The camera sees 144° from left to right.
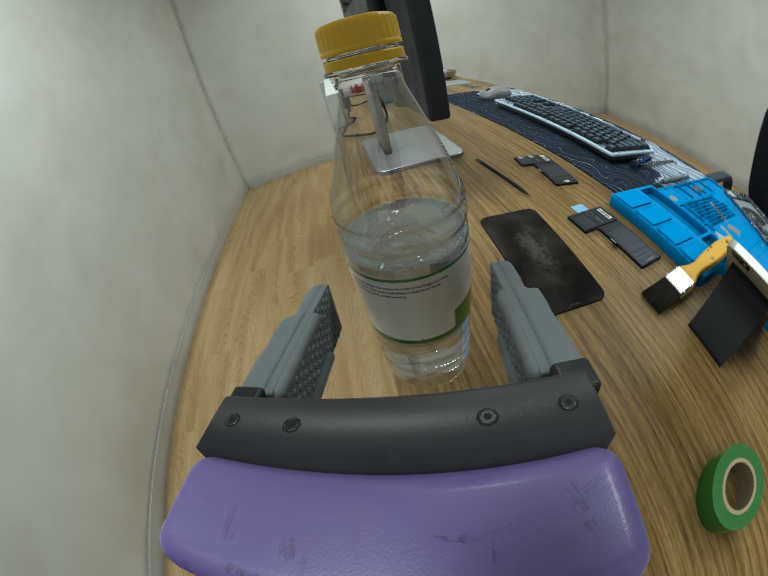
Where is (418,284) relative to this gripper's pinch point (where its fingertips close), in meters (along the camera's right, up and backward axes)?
(0.001, 0.006, 0.020)

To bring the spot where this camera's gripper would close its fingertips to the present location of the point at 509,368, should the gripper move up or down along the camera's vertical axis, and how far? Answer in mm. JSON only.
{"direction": "down", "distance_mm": 26}

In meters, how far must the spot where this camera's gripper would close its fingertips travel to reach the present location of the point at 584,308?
0.173

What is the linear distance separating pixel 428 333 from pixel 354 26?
142 mm

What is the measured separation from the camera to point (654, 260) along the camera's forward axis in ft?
0.751

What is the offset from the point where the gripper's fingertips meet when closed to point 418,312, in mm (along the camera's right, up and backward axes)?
(3, -7, 7)

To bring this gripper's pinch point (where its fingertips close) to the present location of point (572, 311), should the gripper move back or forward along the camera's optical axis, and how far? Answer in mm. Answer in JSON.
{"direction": "forward", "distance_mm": 71}

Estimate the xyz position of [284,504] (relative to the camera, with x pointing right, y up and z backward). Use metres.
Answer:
(-0.018, -0.040, -0.044)

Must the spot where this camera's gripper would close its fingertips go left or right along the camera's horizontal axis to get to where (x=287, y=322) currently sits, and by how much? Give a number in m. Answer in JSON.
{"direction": "left", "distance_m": 0.055}

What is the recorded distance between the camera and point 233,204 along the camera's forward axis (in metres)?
2.433

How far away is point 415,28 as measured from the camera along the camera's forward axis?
0.225 meters

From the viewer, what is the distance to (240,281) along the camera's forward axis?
1.686 metres

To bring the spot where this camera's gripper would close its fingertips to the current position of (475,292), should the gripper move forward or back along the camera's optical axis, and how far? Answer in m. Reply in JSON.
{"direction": "forward", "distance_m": 0.111}

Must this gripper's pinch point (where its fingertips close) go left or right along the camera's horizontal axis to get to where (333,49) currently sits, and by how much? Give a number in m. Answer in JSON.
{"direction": "left", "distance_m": 0.031}

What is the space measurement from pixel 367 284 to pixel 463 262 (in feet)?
0.152

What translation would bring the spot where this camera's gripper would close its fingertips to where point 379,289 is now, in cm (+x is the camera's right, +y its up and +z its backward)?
(-1.6, 0.4, 1.3)

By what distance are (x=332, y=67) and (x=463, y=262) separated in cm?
10.1

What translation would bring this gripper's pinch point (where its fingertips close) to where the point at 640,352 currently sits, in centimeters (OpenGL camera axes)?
(19.0, -4.6, -2.6)

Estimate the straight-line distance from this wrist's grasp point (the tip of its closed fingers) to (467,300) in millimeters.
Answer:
33

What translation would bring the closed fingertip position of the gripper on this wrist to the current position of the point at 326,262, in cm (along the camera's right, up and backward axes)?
(-32.2, 14.1, -146.3)
